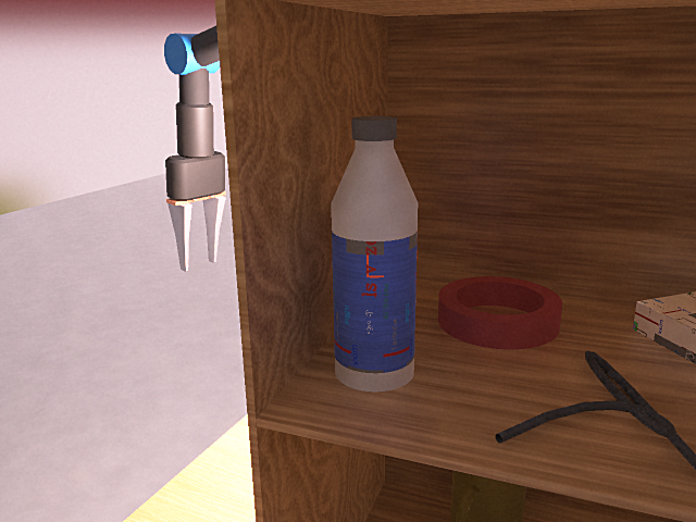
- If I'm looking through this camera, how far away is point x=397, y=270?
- 16.2 in.
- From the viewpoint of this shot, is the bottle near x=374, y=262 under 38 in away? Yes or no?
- Yes.
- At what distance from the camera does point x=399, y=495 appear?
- 28.5 in.
